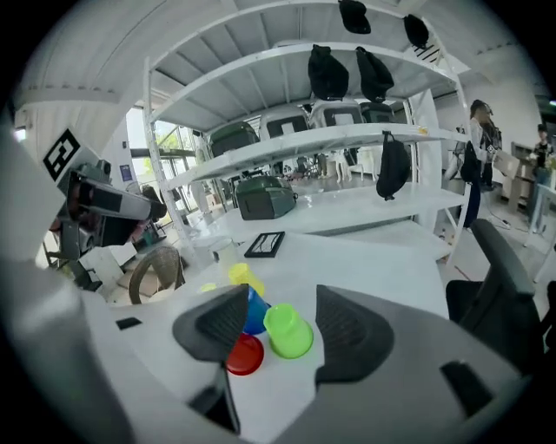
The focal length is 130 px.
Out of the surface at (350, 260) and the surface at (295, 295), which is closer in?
the surface at (295, 295)
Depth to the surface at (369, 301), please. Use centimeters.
approx. 6 cm
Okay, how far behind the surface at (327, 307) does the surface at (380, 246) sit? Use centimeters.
approx. 23 cm
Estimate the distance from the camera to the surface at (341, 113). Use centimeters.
approx. 56 cm
